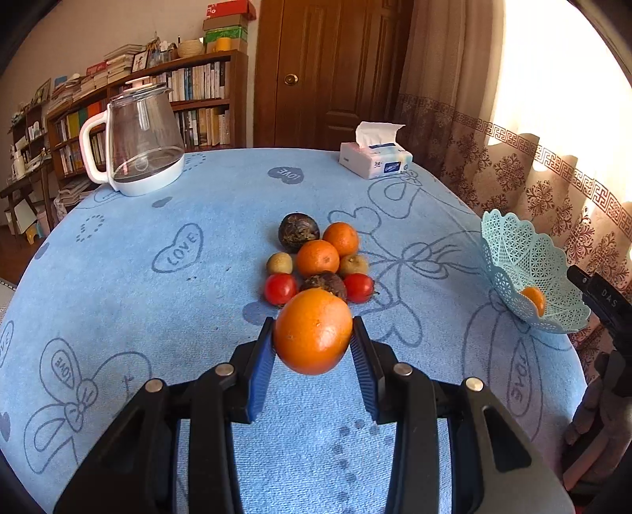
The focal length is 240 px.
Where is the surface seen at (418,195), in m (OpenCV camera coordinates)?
(0.186, -0.115, 0.391)

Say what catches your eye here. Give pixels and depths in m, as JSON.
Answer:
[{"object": "blue heart-printed tablecloth", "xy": [158, 301], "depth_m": 0.192}]

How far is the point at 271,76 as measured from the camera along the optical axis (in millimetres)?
1042

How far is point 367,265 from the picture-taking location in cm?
23.1

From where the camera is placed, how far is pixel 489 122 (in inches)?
22.07

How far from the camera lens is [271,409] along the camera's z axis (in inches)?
5.54

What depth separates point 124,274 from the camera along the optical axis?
20.6cm

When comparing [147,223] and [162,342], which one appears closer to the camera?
[162,342]

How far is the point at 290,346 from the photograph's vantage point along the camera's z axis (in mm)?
96

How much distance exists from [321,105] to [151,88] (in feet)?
3.736

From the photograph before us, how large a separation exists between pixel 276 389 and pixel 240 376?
0.298 feet

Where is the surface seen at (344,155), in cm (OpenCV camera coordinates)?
(6.3, -21.0, 45.2)

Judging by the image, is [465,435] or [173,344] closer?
[465,435]

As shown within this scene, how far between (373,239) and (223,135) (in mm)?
1152

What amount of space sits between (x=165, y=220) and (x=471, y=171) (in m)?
0.955

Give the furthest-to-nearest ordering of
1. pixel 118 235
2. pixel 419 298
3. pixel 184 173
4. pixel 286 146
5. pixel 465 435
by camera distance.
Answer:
pixel 286 146 > pixel 184 173 > pixel 118 235 > pixel 419 298 > pixel 465 435

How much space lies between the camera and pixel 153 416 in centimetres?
4.9

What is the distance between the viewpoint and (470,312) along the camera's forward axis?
21.5 cm
